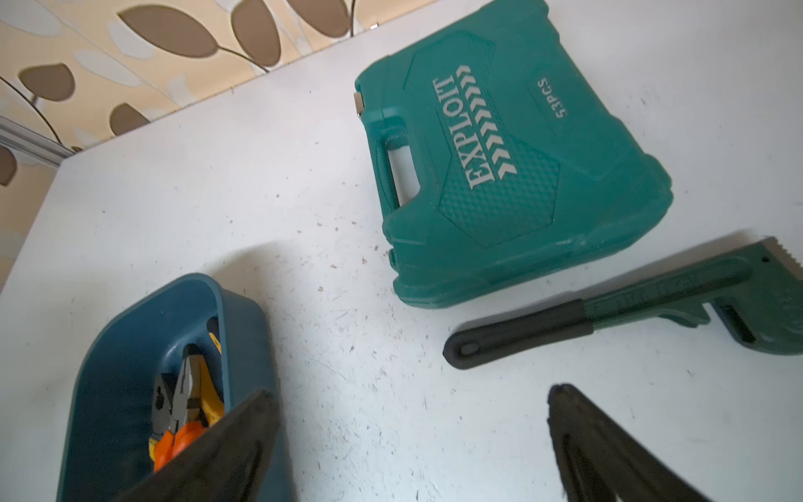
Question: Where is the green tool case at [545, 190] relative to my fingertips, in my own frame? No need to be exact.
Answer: 9cm right, then 3cm up, then 13cm forward

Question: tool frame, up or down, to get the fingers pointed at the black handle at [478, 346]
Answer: down

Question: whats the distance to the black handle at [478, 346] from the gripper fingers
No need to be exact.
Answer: 13cm

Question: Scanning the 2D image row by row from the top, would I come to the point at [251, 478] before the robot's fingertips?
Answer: no

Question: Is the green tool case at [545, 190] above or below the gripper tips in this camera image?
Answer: above

